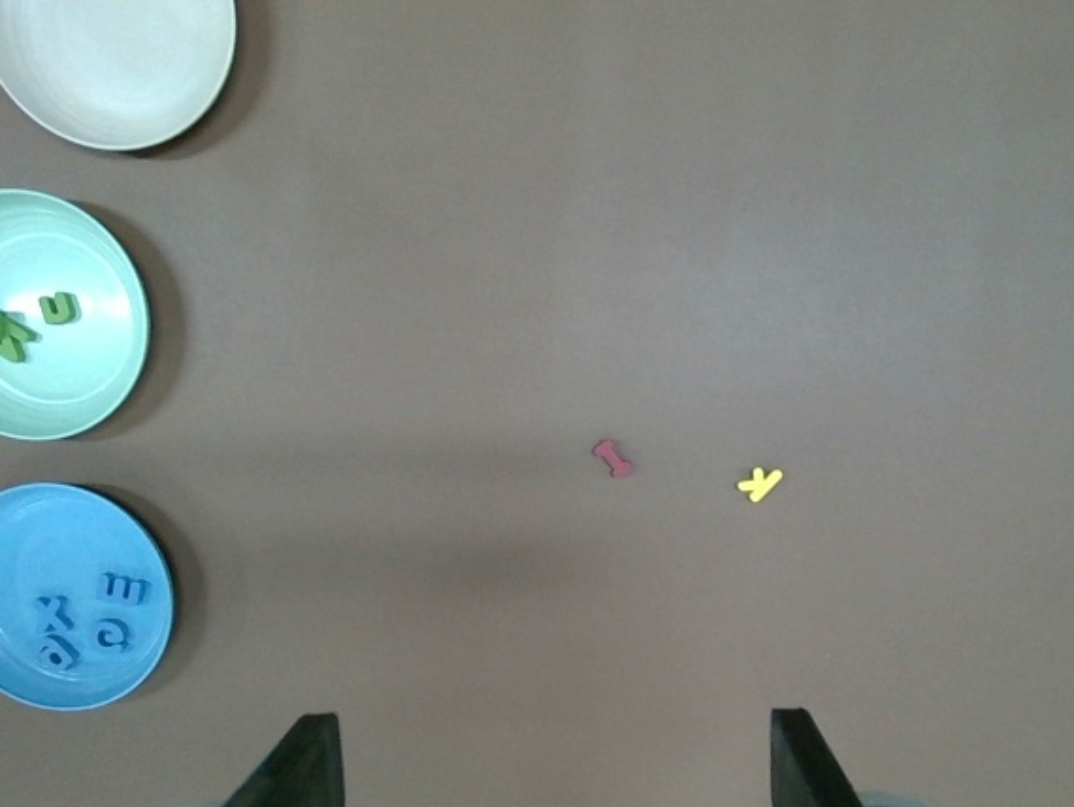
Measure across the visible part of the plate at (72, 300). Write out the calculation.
Actual size ≈ 18.1 cm
Edges: (74, 206), (74, 432)
Apparent size = 432 − 206 = 226 px
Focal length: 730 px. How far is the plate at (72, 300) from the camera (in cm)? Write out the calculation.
Distance from the camera = focal length × actual size / apparent size = 730 × 18.1 / 226 = 58.5 cm
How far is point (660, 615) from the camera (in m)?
0.632
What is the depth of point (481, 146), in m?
0.583
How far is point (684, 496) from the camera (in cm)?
61.7
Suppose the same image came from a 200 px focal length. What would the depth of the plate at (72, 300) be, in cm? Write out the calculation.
Distance from the camera = focal length × actual size / apparent size = 200 × 18.1 / 226 = 16.0 cm
